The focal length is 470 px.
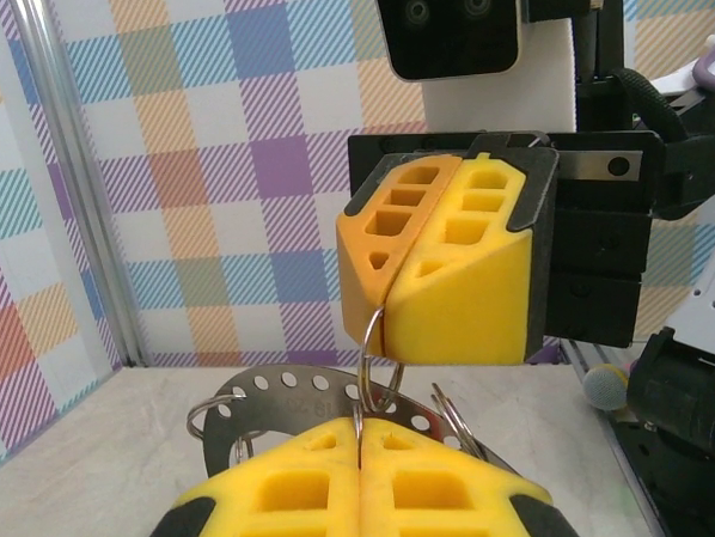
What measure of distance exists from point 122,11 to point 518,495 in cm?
82.6

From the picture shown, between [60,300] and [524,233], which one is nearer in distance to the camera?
[524,233]

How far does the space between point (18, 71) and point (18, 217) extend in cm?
21.6

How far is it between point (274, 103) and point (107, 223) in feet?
1.18

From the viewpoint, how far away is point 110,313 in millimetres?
820

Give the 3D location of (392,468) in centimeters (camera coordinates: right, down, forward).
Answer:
(0.5, 3.0, 7.1)

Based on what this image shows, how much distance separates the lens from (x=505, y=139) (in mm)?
138

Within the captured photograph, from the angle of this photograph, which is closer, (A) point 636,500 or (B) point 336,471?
(B) point 336,471

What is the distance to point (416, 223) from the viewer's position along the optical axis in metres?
0.11

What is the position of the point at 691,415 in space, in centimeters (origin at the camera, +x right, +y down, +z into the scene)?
(24.6, 10.8, 34.3)

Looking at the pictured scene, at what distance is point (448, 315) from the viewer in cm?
10.0

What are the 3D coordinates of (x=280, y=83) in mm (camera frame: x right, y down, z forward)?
(-111, -268, 676)

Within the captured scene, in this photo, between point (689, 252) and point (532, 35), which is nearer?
point (532, 35)

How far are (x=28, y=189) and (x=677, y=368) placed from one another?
2.707ft

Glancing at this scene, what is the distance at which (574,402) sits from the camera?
1.849 ft

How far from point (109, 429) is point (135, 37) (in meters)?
0.56

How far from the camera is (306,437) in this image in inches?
3.19

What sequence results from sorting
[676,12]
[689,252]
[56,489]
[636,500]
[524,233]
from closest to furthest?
[524,233]
[636,500]
[56,489]
[676,12]
[689,252]

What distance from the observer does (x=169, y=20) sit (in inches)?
26.54

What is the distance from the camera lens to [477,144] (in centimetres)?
14.1

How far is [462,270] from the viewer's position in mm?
98

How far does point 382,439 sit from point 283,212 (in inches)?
26.72

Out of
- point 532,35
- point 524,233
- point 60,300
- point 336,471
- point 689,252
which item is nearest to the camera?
point 336,471
